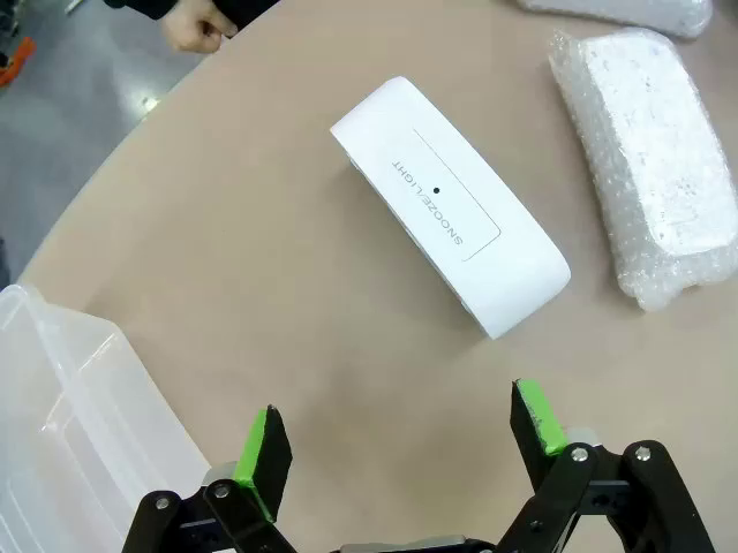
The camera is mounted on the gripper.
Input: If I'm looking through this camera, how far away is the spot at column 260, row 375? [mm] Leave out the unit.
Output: 258
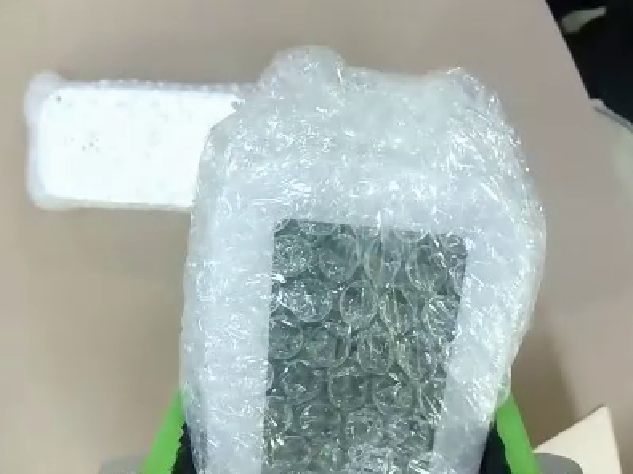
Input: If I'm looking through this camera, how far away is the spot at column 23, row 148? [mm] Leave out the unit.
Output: 383
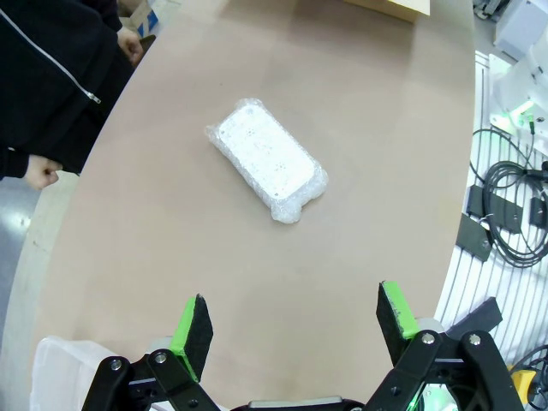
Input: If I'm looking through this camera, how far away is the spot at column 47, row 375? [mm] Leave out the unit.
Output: 307
